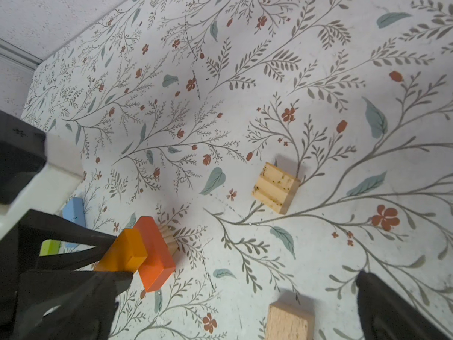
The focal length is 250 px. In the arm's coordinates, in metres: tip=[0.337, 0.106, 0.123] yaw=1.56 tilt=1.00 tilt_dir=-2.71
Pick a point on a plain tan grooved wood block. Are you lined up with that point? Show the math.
Plain tan grooved wood block: pixel (290, 322)
Where the gripper would land if lowered vertically: (321, 271)
Offset right in the image: about -0.021 m
Offset up in the image: about -0.029 m
Image right, in the arm's axes = (cos(yaw), sin(yaw)) = (cos(1.56), sin(1.56)) = (0.011, 1.000)
Image up, in the arm's axes = (-sin(yaw), cos(yaw)) = (-1.000, 0.011)
Move = offset right * image right + offset up * image up = -0.021 * (0.011, 1.000) + (-0.029) * (-1.000, 0.011) = (0.029, -0.021) m
New position = tip + move = (0.337, 0.106) + (0.029, -0.021) = (0.366, 0.085) m
Distance to move = sqrt(0.029^2 + (-0.021)^2) = 0.036 m
Lined up (within 0.02 m)? 0.036 >= 0.02, so no
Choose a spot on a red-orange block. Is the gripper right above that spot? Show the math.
Red-orange block: pixel (155, 270)
Where the gripper would land if lowered vertically: (321, 271)
Offset right in the image: about -0.138 m
Offset up in the image: about 0.000 m
Image right, in the arm's axes = (cos(yaw), sin(yaw)) = (cos(1.56), sin(1.56)) = (0.011, 1.000)
Image up, in the arm's axes = (-sin(yaw), cos(yaw)) = (-1.000, 0.011)
Move = offset right * image right + offset up * image up = -0.138 * (0.011, 1.000) + 0.000 * (-1.000, 0.011) = (-0.002, -0.138) m
New position = tip + move = (0.337, 0.106) + (-0.002, -0.138) = (0.335, -0.032) m
Distance to move = sqrt((-0.002)^2 + (-0.138)^2) = 0.138 m
Lined up (within 0.02 m)? 0.138 >= 0.02, so no
